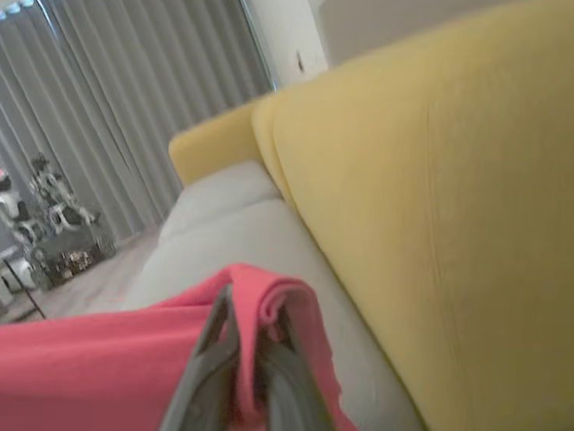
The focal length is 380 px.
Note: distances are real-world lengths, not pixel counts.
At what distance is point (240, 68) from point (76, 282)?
7.338ft

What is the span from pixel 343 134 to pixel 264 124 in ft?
3.792

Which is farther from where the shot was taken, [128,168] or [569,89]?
[128,168]

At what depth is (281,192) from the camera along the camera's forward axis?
1.630 metres

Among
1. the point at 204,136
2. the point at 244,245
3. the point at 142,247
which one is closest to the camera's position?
the point at 244,245

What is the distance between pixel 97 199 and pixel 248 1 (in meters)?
2.119

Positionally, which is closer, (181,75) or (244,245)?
(244,245)

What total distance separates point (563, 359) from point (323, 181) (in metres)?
0.368

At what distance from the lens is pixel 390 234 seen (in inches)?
14.41

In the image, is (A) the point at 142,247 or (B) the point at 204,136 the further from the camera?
(A) the point at 142,247

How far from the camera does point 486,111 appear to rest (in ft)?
0.992

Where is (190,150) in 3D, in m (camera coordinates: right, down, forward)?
(-0.675, -0.448, 2.689)

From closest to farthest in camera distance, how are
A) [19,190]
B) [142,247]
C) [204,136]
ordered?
[204,136] < [142,247] < [19,190]

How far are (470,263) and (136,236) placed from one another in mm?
3573

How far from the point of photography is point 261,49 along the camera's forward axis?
3368 mm

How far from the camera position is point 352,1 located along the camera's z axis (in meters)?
1.181

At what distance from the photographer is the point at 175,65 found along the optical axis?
3.358 meters

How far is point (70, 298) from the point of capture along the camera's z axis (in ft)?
8.048

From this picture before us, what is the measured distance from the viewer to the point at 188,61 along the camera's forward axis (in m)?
3.367

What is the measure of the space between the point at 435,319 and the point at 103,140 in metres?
3.624

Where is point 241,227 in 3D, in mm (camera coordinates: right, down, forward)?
(-141, 39, 1191)

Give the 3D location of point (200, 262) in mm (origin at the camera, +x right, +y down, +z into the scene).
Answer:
(-234, 126, 1017)

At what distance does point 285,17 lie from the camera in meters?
2.032
